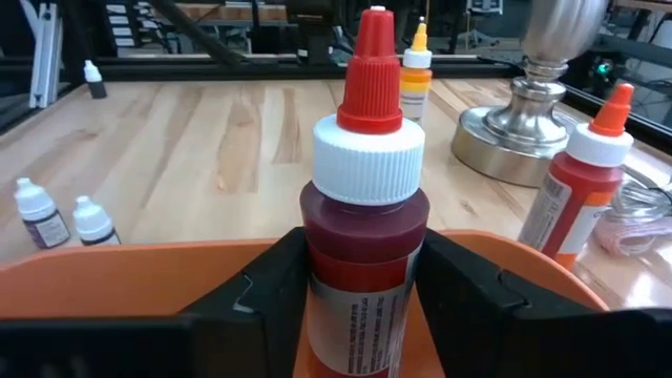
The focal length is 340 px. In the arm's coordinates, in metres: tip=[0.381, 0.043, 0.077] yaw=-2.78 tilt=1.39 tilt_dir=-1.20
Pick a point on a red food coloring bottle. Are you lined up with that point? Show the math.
Red food coloring bottle: pixel (361, 236)
Where the gripper would land if lowered straight down: (367, 245)
Offset right in the image ≈ -0.004 m
Offset up in the image ≈ -0.021 m, after correcting for the viewing angle (in raw pixels, the point is above the landing spot)
Image right, in the arm's axes = (cos(yaw), sin(yaw)) = (cos(-2.78), sin(-2.78)) = (-0.935, -0.354)
Image up, in the arm's axes = (-sin(yaw), cos(yaw)) = (0.354, -0.935)
Move = offset right * image right + offset up * image up = -0.004 * (-0.935, -0.354) + (-0.021) * (0.354, -0.935) = (-0.004, 0.021) m
Target = tip + move = (0.381, 0.043) + (-0.004, 0.021) = (0.377, 0.064) m
Distance to move = sqrt((-0.004)^2 + 0.021^2) = 0.021 m
Lined up (within 0.02 m)? 0.021 >= 0.02, so no
